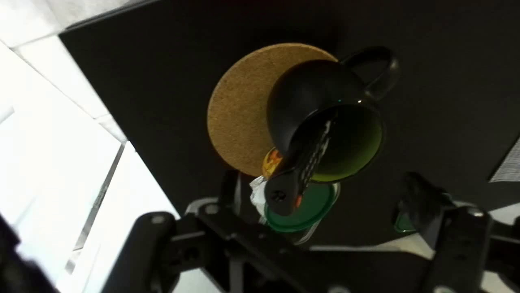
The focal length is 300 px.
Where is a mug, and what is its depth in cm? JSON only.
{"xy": [320, 88], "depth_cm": 25.3}
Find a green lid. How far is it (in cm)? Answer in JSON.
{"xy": [318, 198], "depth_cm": 35.5}
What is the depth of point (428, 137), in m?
0.422
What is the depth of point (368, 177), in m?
0.452
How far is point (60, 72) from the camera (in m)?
1.007
